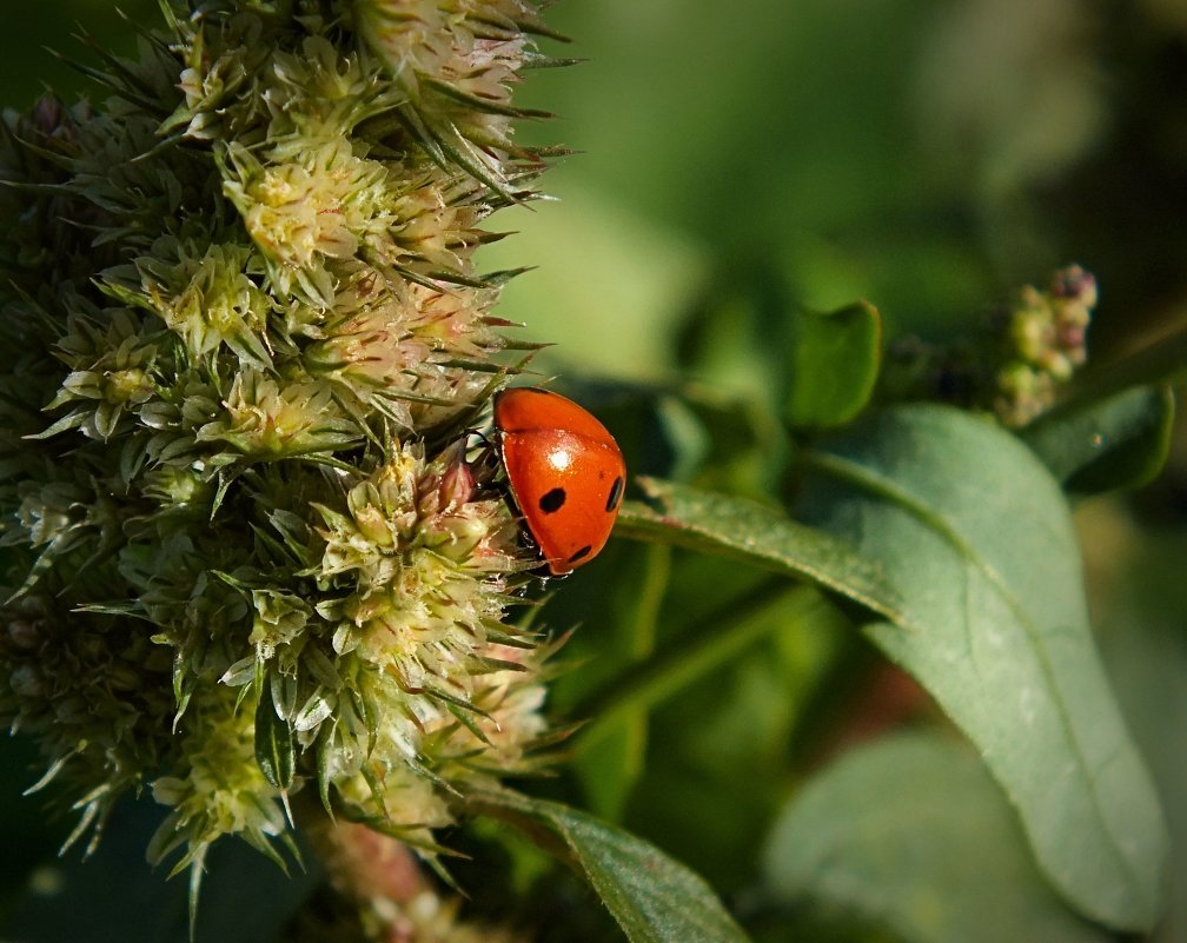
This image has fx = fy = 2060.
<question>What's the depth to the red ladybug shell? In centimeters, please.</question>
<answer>6.1</answer>
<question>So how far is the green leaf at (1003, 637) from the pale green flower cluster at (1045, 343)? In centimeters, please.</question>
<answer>1.3</answer>
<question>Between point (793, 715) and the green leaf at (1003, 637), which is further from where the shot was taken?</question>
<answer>point (793, 715)</answer>
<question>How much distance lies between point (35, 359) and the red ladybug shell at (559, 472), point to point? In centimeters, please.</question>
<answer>1.6</answer>
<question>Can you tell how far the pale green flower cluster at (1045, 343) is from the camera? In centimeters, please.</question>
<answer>7.3</answer>
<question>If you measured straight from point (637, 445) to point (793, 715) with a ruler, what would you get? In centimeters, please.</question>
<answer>1.7</answer>
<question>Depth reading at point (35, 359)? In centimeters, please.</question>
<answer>5.9</answer>
